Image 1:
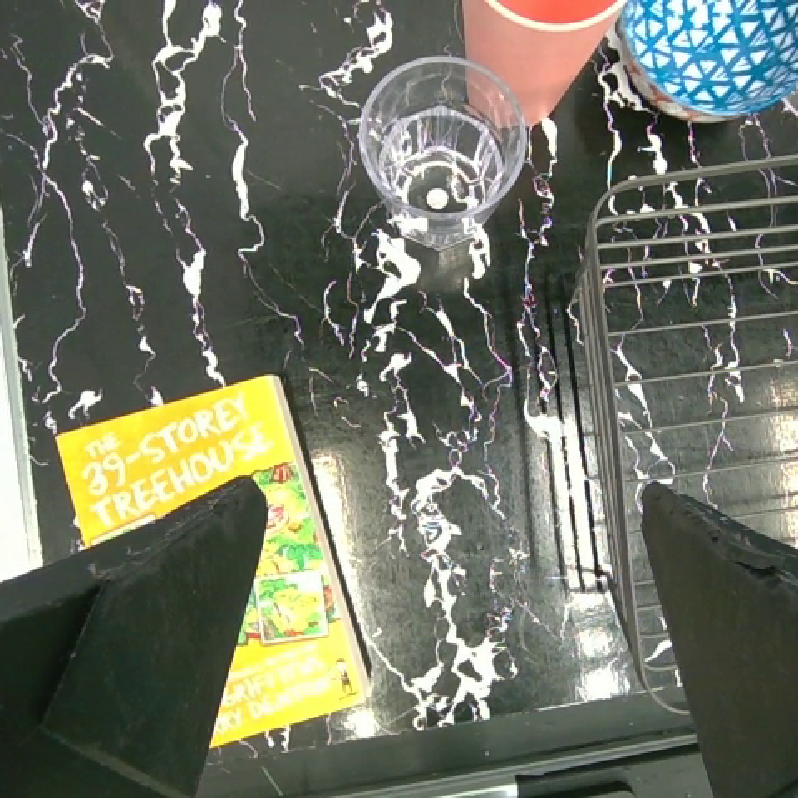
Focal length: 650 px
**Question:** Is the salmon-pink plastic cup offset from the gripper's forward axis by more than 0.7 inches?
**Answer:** yes

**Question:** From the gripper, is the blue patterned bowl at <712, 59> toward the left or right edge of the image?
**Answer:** right

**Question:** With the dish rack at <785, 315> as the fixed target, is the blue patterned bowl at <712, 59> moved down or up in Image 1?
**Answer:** down

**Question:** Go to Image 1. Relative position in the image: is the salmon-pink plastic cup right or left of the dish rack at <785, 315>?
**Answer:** left

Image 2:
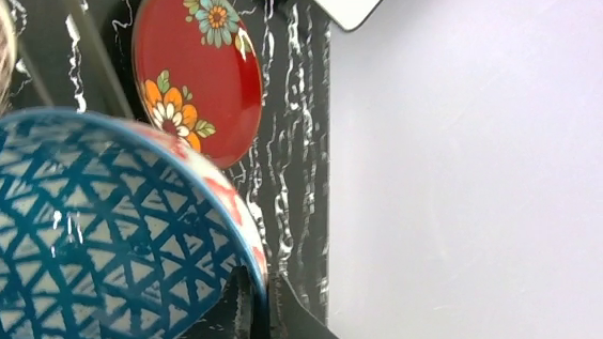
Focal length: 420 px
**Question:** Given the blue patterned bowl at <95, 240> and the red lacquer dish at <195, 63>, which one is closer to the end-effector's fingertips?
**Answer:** the blue patterned bowl

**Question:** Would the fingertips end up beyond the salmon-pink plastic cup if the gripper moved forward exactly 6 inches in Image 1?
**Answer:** no

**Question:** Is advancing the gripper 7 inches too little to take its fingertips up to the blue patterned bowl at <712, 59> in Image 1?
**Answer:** yes

